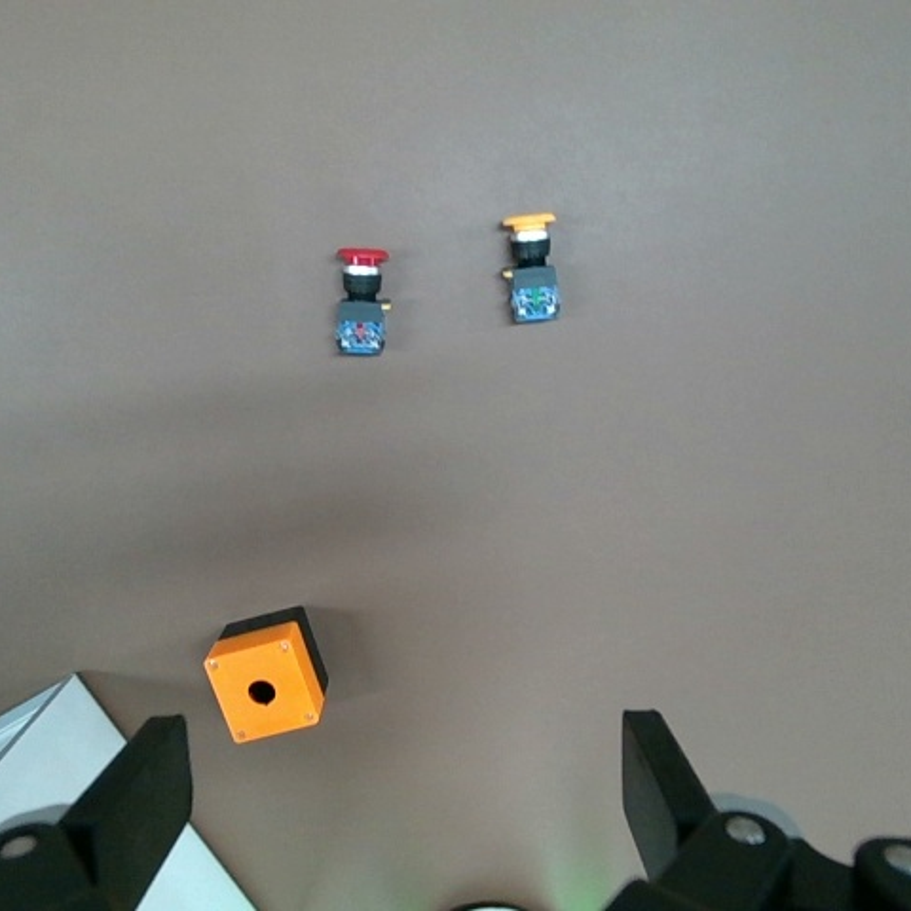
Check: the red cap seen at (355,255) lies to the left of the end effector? yep
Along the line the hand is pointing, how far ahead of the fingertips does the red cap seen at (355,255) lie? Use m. The red cap seen at (355,255): 0.398 m.
